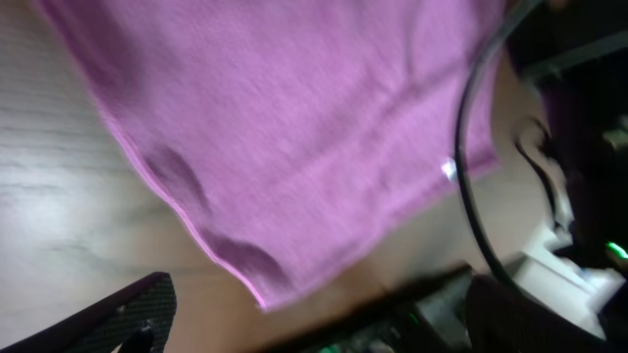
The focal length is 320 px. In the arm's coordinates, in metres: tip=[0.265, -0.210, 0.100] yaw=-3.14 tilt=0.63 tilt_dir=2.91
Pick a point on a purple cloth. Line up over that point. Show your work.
Purple cloth: at (278, 102)
Going straight down, the gripper lands at: (194, 142)
Gap right in the image ≈ 0.051 m
Gap up in the image ≈ 0.013 m
Image right, in the arm's axes = (cos(yaw), sin(yaw)) = (cos(-3.14), sin(-3.14)) = (-1.000, -0.002)
Image up, in the arm's axes = (-sin(yaw), cos(yaw)) = (0.002, -1.000)
Move = gap right × image right + gap up × image up = 0.051 × (-1.000, -0.002) + 0.013 × (0.002, -1.000) = (-0.051, -0.013) m
Target = tip + move = (0.265, -0.210) + (-0.051, -0.013) = (0.214, -0.223) m
Length of the move = √((-0.051)² + (-0.013)²) = 0.053 m
Lined up to begin with (within 0.02 m)? 0.053 ≥ 0.02, so no
